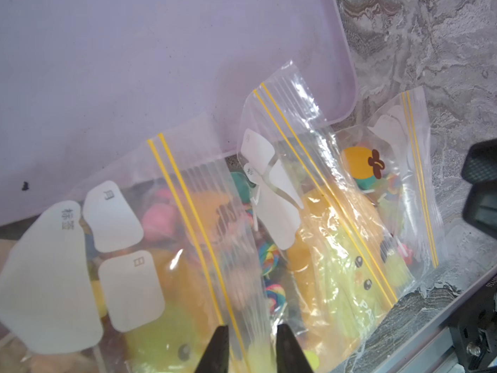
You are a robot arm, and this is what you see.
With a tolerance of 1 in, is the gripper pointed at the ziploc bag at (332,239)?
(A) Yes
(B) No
(B)
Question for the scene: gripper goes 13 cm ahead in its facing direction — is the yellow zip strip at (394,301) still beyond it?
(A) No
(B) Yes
(A)
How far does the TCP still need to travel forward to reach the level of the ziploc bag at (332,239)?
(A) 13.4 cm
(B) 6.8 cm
(B)
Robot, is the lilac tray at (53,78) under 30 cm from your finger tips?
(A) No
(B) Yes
(B)
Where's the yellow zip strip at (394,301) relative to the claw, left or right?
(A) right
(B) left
(A)
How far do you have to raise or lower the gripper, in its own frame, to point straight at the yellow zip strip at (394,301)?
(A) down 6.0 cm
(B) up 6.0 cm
(A)
